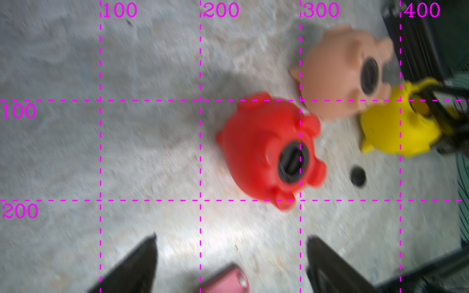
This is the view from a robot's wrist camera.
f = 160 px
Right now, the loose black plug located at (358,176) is 351 mm from the gripper tips.
